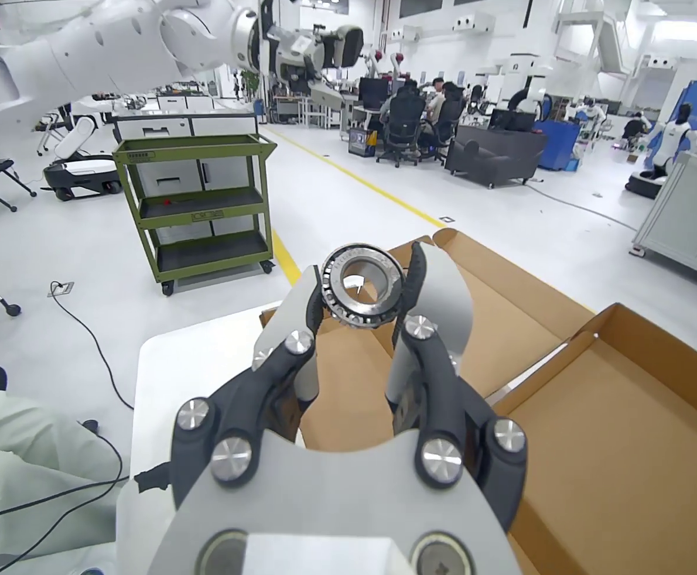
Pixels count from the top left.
<question>Need to know if pixel (504, 103) is further from the camera than pixel (605, 547).</question>
<answer>yes</answer>
<question>Do you think pixel (88, 443) or pixel (405, 133) is closer to the camera?</question>
<answer>pixel (88, 443)</answer>
<question>Using depth, how far is pixel (52, 214) from pixel (580, 520) (metres)? Digits only.</question>
<answer>3.511</answer>
<question>How far apart are pixel (405, 133) and pixel (291, 305) in real space, point to point (metres)? Digits only.</question>
<answer>4.091</answer>
<question>Estimate depth: pixel (52, 214). (in metres) Digits only.</question>
<answer>2.234</answer>
